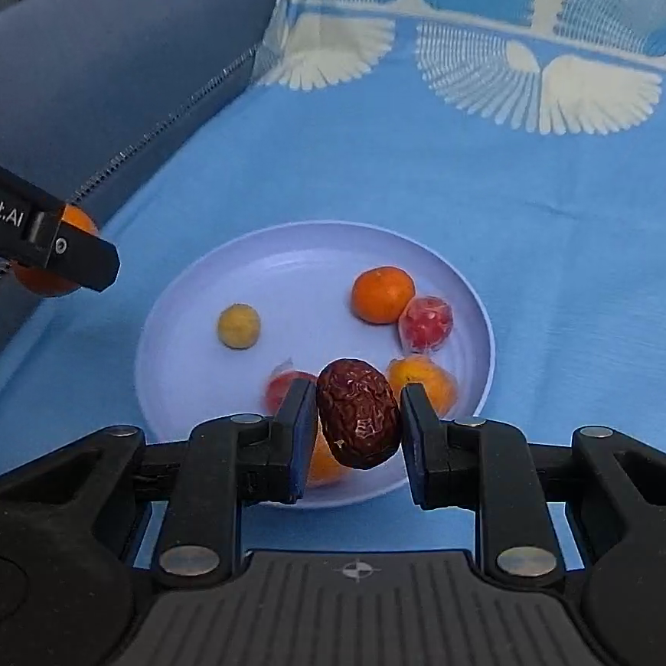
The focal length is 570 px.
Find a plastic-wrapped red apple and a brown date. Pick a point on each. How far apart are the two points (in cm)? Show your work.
Plastic-wrapped red apple: at (426, 322), depth ~ 31.0 cm
Brown date: at (357, 409), depth ~ 12.6 cm
Difference across the image ~ 3.6 cm
Depth difference = 31.0 - 12.6 = 18.4 cm
Straight-line distance = sqrt(difference across the image**2 + depth difference**2) = sqrt(3.6**2 + 18.4**2) = 18.7 cm
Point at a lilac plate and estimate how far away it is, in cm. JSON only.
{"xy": [294, 274], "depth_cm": 36.9}
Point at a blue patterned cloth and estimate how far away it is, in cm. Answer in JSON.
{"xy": [655, 291], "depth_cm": 35.0}
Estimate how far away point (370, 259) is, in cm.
37.1
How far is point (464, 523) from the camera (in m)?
0.248
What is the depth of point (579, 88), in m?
0.536
